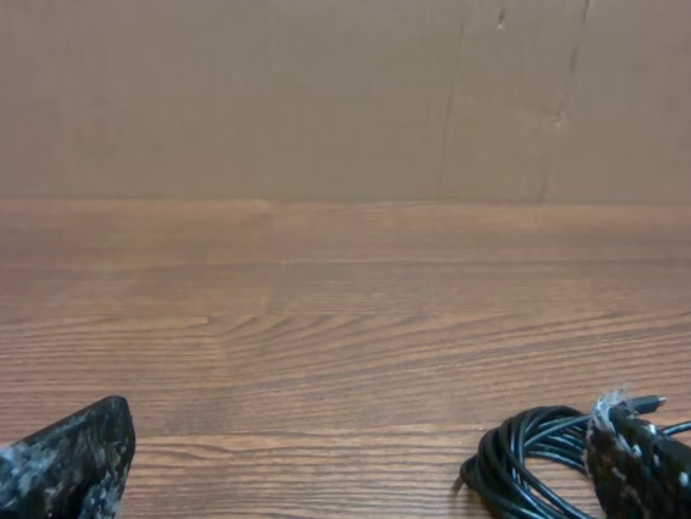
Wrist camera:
Prompt: How far does the camera sit from point <79, 317>, in mm?
Response: roughly 397 mm

Prompt: How far does the camera sit from point <265, 492>, in mm?
Response: roughly 262 mm

Prompt: How far does the camera sit from point <255, 355>, in mm?
Response: roughly 360 mm

Prompt: How far does the camera sit from point <547, 41>, in mm?
Response: roughly 543 mm

